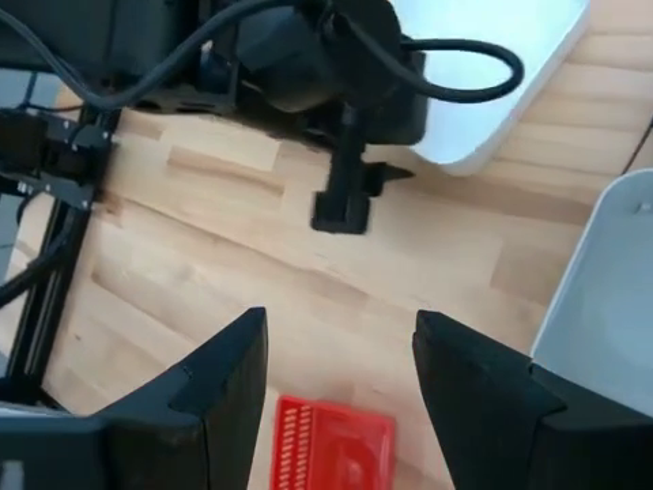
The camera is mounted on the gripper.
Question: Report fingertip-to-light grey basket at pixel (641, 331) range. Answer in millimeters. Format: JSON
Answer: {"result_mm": 340}

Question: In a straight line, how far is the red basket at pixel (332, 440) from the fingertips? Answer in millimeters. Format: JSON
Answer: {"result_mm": 385}

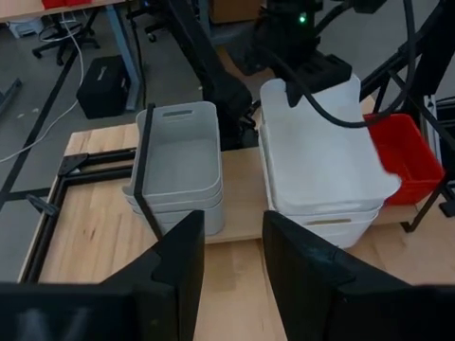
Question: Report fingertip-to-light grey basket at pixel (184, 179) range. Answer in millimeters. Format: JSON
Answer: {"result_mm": 416}

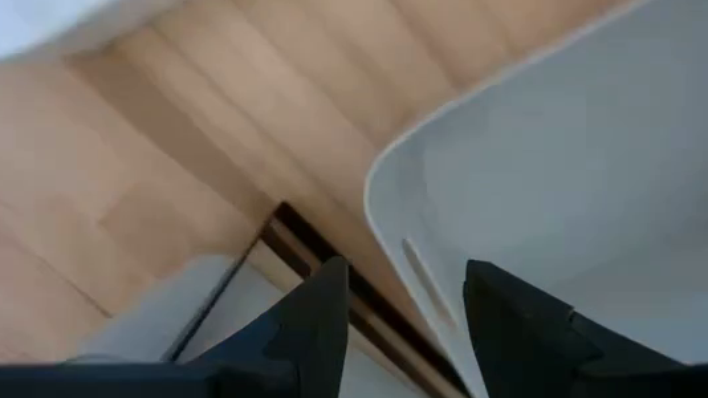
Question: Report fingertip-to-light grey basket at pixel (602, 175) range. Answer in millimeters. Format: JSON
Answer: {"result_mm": 170}

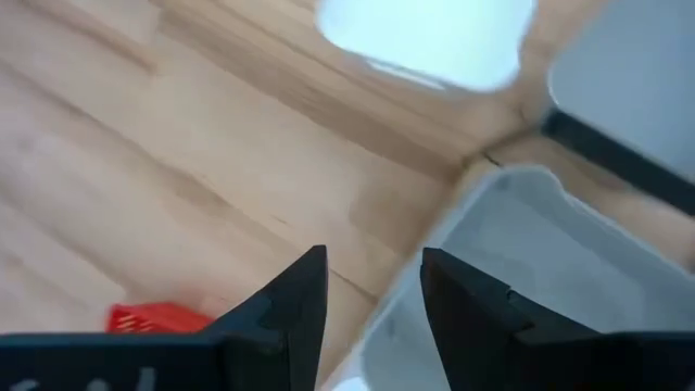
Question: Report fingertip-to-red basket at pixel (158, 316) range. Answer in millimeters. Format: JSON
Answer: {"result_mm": 293}

